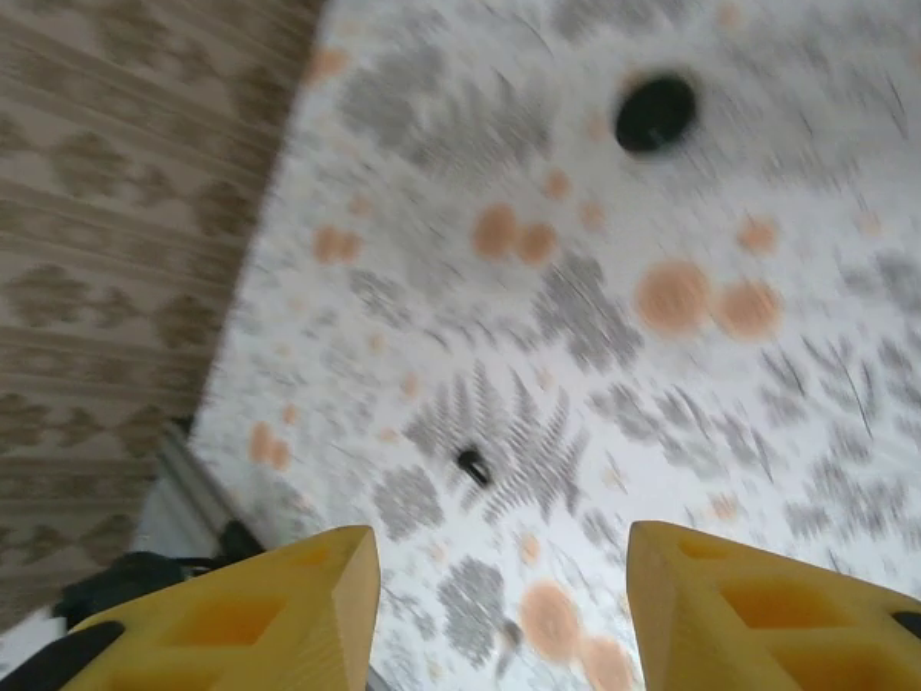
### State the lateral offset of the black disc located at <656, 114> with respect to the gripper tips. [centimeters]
9.1 cm right or so.

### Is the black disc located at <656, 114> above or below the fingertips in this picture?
In the picture, the black disc located at <656, 114> is above the fingertips.

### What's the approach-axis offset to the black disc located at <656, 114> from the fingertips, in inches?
Close to 11.1 in.

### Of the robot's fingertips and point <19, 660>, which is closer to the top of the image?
The robot's fingertips are nearer the top of the image than point <19, 660>.

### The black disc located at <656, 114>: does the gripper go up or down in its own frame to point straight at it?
Move up.

